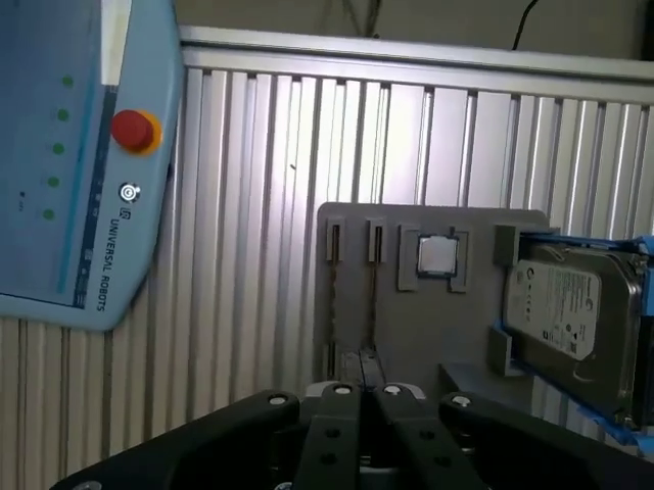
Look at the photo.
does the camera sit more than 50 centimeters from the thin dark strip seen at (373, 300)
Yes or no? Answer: No
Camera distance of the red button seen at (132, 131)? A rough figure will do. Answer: Approx. 31 centimeters
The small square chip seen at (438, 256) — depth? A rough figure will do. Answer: Approx. 35 centimeters
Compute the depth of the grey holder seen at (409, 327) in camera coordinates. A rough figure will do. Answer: Approx. 37 centimeters
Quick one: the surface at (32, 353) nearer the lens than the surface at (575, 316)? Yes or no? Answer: No
